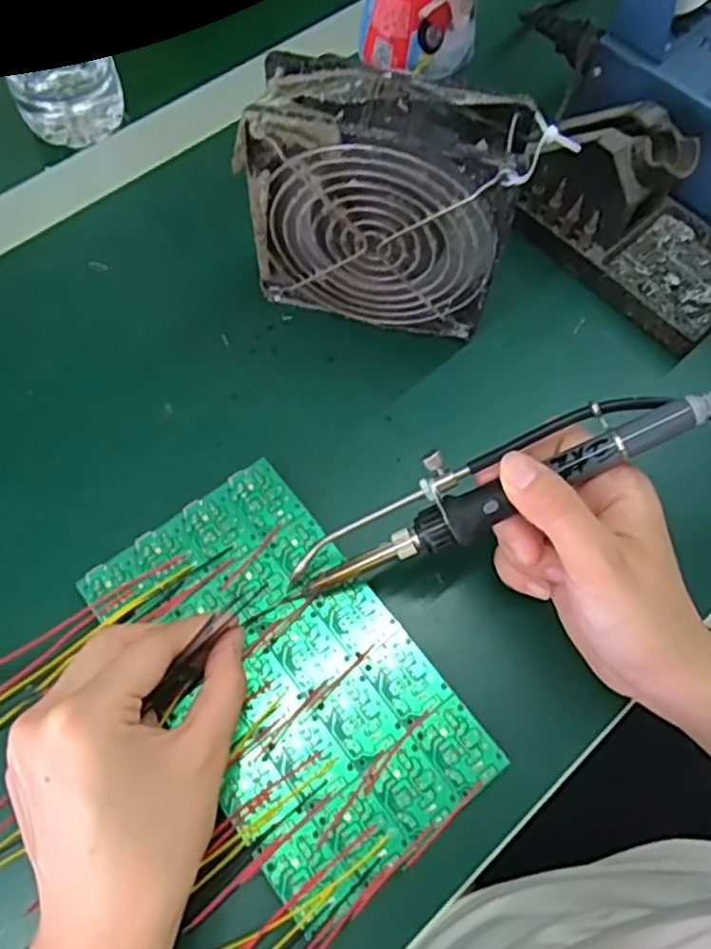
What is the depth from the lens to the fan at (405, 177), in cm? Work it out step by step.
Edges: (265, 81), (578, 149)
True size parallel to the image plane ≈ 15.6 cm
Size in pixels = √((578 - 265)² + (149 - 81)²) = 320 px
Focal length ≈ 700 px
Depth = focal length × true size / size in pixels = 700 × 15.6 / 320 = 34.1 cm
